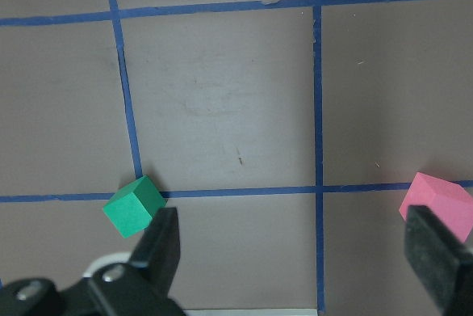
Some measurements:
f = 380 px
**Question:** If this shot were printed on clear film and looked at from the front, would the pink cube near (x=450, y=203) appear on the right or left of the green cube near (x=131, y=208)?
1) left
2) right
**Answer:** 2

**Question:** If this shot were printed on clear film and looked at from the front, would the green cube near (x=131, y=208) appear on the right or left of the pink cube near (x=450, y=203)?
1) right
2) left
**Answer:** 2

